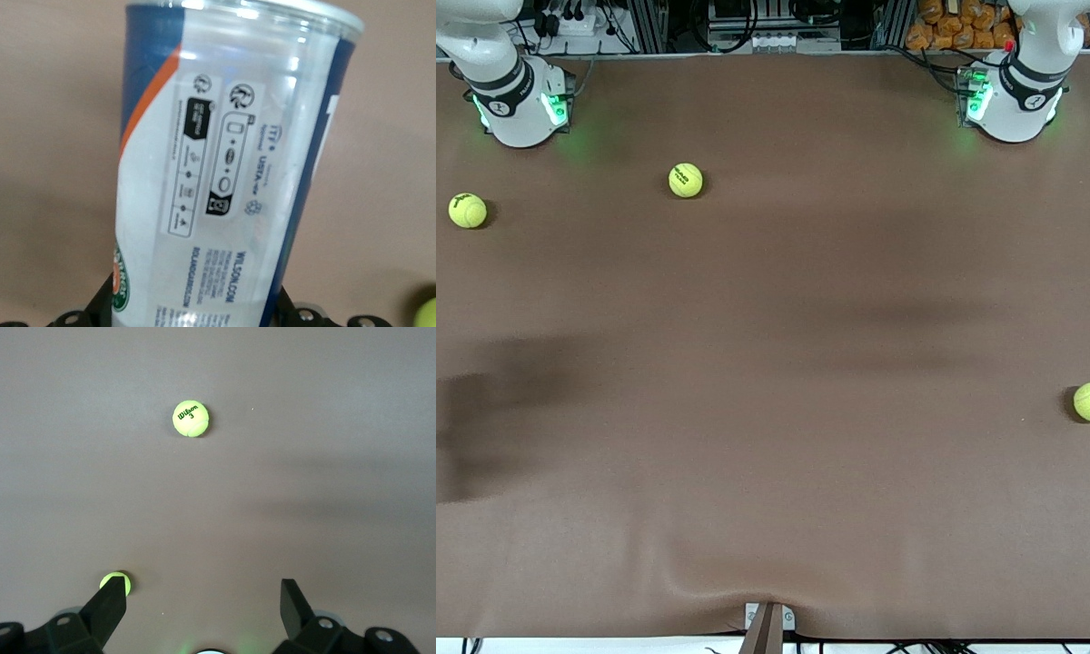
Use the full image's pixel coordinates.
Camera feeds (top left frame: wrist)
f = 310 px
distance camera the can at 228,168 It's 86 millimeters away.
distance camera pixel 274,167 It's 89 millimeters away.
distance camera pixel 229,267 It's 97 millimeters away.
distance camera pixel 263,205 It's 92 millimeters away.
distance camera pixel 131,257 It's 101 millimeters away.
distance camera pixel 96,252 It's 307 millimeters away.
